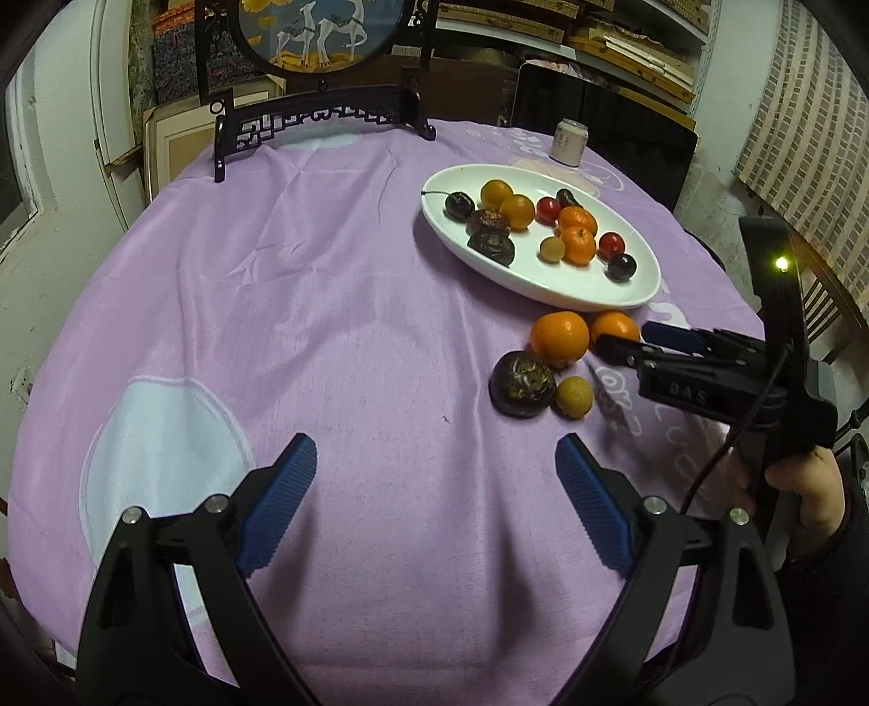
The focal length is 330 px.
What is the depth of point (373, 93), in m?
0.465
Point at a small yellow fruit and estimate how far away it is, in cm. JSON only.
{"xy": [574, 398], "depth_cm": 18.7}
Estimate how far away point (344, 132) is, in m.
0.506
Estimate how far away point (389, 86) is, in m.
0.467
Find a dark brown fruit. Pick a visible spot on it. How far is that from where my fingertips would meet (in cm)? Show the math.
Where the fingertips would meet: at (434, 431), depth: about 13.1 cm
Dark brown fruit: at (523, 380), depth: about 18.6 cm
Forward = object depth - fingertip depth = 18.6 - 13.1 = 5.5 cm
Right of the fingertips: about 5.1 cm
Down from the fingertips: about -1.4 cm
Total distance = sqrt(forward^2 + right^2 + down^2) = sqrt(5.5^2 + 5.1^2 + (-1.4)^2) = 7.6 cm
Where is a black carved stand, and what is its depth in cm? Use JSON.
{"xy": [243, 128], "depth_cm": 38.8}
